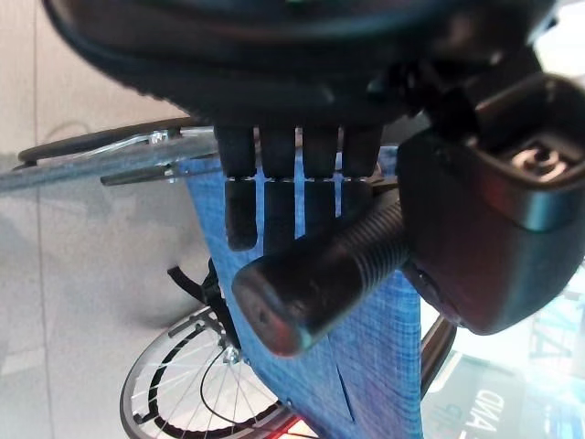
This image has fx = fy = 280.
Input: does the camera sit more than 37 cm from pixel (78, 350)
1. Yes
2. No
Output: 1
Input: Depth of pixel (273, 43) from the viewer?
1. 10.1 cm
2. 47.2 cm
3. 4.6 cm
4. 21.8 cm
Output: 3
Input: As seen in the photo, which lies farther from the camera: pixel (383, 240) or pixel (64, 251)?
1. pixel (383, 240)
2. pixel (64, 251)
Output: 2
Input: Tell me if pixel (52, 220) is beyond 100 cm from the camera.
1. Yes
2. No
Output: 2
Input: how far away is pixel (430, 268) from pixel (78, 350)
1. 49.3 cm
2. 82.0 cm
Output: 2
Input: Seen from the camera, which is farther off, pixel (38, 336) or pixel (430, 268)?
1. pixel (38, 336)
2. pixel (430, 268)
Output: 1
